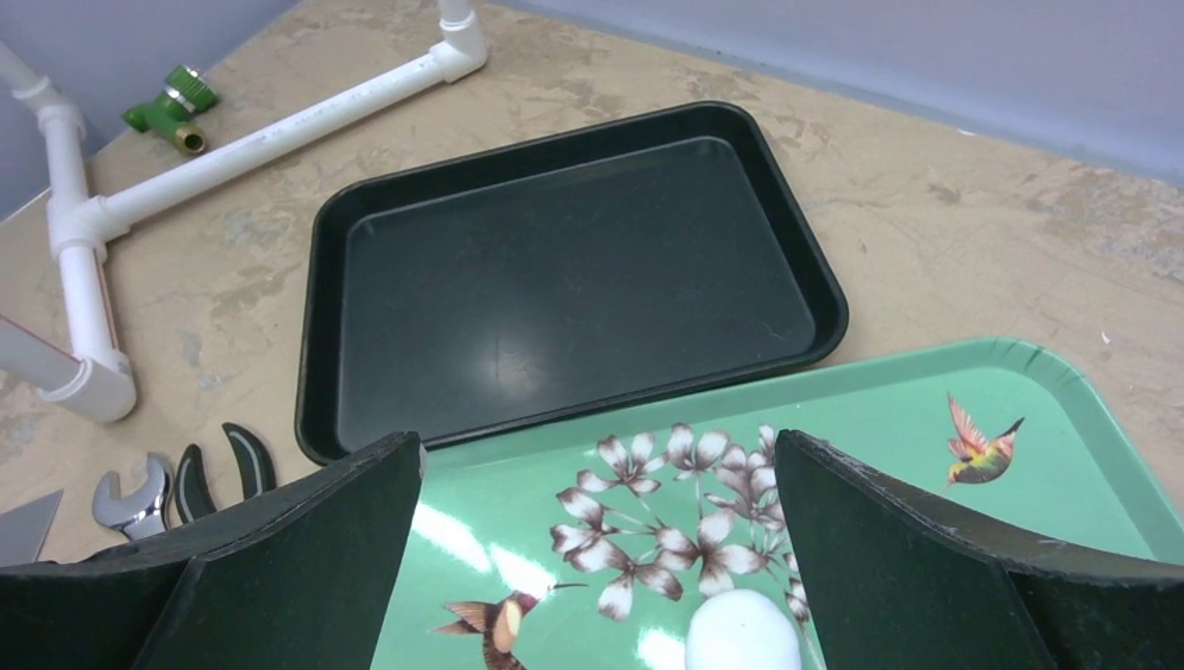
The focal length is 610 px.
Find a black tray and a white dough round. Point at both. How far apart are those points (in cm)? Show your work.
Black tray: at (577, 272), depth ≈ 42.8 cm
White dough round: at (742, 635), depth ≈ 27.6 cm
Offset in the image plane ≈ 20.1 cm
Depth offset = 42.8 - 27.6 = 15.2 cm
Total distance = sqrt(offset in the image plane^2 + depth offset^2) = sqrt(20.1^2 + 15.2^2) = 25.2 cm
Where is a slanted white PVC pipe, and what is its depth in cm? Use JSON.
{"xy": [88, 219], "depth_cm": 48.7}
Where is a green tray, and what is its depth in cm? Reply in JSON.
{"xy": [1074, 492], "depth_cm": 30.8}
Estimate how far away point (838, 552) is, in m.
0.108
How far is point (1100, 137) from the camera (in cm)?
43.6
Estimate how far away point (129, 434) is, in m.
0.407
